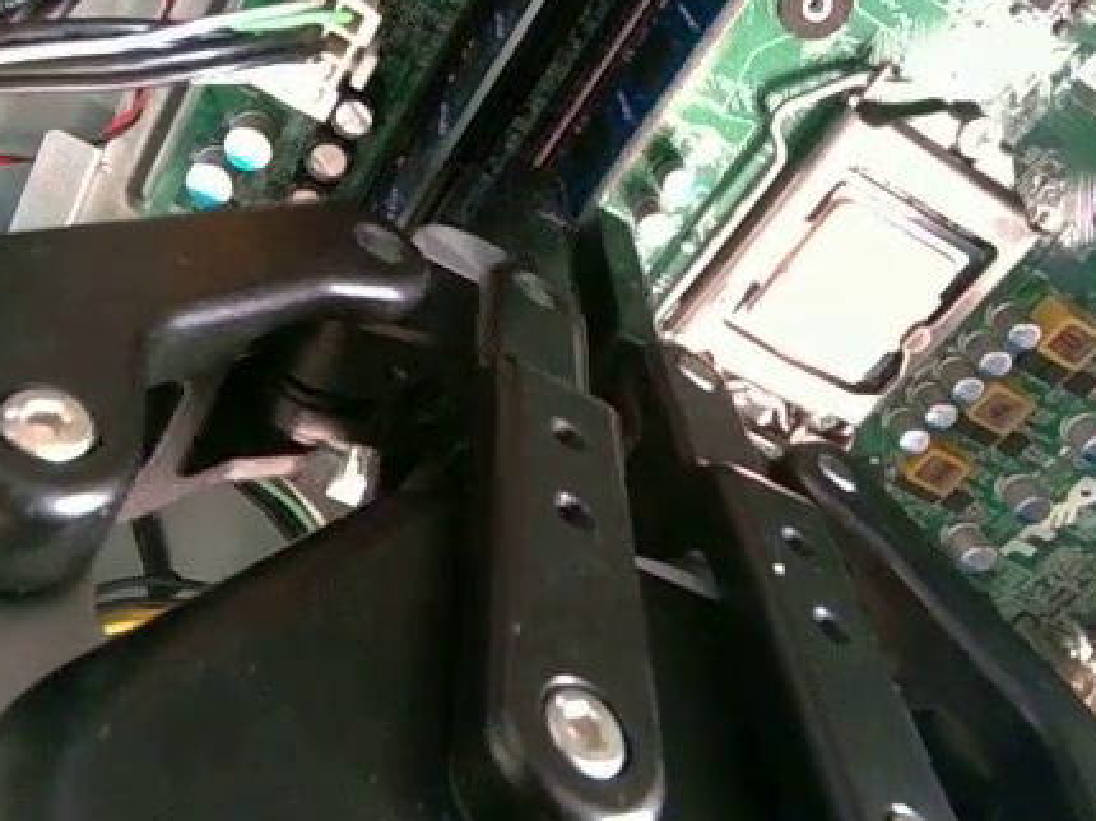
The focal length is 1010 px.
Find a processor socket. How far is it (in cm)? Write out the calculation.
Pixel: (839, 281)
Opposite edges: (739, 378), (961, 160)
Size in the image = √((961 − 739)² + (378 − 160)²) = 311 px
Real size ≈ 5.5 cm
Depth = focal length × real size ÷ size in the image = 1010 × 5.5 ÷ 311 = 17.9 cm
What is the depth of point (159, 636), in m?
0.067
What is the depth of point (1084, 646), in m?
0.244
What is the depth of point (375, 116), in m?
0.163
